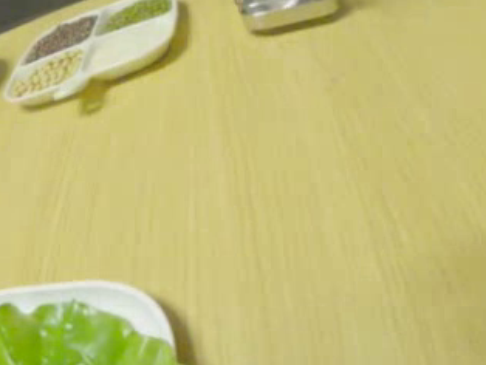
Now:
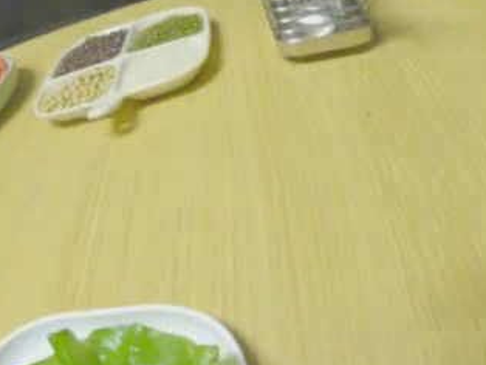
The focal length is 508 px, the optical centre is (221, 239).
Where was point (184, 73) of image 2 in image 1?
[151, 51]
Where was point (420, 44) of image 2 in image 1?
[387, 13]
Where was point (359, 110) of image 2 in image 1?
[326, 80]
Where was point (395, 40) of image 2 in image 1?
[362, 11]
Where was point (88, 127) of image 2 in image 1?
[57, 109]
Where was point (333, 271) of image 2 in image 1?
[297, 237]
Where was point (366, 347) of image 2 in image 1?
[332, 313]
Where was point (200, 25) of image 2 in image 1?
[168, 6]
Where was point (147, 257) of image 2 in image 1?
[110, 233]
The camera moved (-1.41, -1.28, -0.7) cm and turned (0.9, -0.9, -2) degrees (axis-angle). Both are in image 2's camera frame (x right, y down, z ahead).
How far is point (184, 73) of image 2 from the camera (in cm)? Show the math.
In image 1: (151, 51)
Lens distortion: too large to triangulate
Depth ≈ 37.1 cm
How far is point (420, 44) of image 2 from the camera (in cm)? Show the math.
In image 1: (387, 13)
Lens distortion: too large to triangulate
Depth ≈ 34.5 cm
